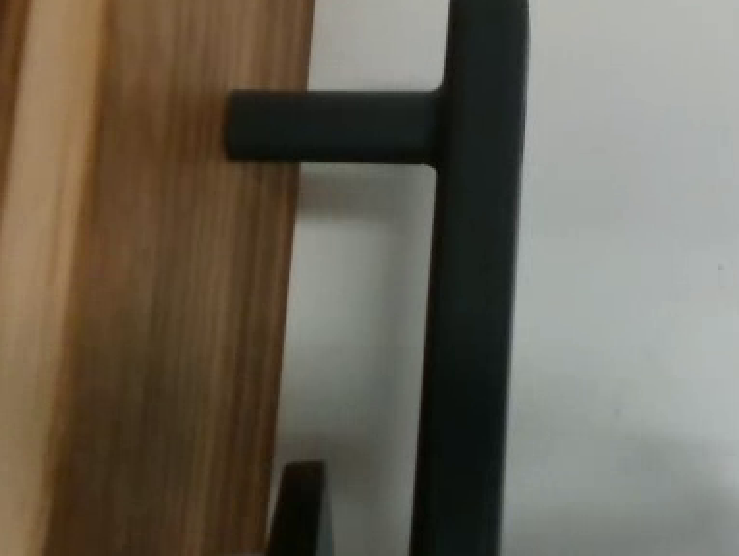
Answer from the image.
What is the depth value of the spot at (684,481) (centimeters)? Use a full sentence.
Seen from the camera, the spot at (684,481) lies at a depth of 24.6 cm.
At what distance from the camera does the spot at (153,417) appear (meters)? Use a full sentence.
The depth of the spot at (153,417) is 0.186 m.
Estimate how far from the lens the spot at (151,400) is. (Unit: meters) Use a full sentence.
Measured from the camera, the spot at (151,400) is 0.185 m away.
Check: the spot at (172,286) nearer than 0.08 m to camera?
Nope
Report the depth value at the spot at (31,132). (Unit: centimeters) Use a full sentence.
The distance from the camera to the spot at (31,132) is 15.5 cm.
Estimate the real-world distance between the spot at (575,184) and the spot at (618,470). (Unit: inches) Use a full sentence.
In the real scene, the spot at (575,184) and the spot at (618,470) are separated by 2.6 in, point to point.
